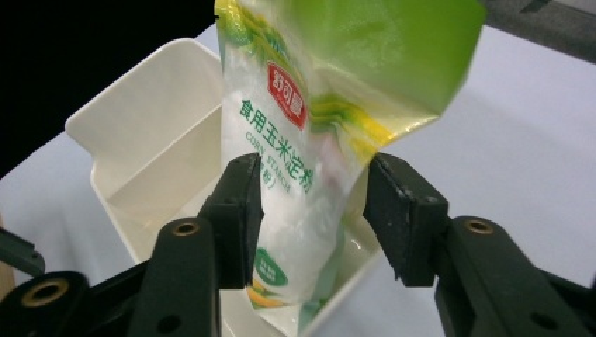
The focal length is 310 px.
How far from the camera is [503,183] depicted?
0.223m

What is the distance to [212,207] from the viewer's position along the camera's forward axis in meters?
0.073

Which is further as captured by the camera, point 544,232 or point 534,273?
point 544,232

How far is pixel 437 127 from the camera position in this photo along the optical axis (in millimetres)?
261

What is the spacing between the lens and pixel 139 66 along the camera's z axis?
248mm

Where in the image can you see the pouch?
(295, 141)

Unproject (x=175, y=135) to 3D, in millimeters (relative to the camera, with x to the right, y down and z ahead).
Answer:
(-117, -31, 293)

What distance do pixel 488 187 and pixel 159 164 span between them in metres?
0.249

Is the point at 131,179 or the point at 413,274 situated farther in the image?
the point at 131,179

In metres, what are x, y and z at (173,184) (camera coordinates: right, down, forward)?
(-0.103, 0.014, 0.254)

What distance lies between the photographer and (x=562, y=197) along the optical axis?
20.9 cm

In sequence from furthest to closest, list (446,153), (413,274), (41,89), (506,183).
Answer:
(41,89) → (446,153) → (506,183) → (413,274)

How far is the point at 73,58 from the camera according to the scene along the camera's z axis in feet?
2.982

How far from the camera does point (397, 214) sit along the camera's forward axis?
8.2cm

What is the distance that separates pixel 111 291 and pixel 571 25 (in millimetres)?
1529

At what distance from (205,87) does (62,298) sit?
0.243 meters

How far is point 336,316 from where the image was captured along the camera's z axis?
0.206 m

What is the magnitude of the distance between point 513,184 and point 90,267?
358mm
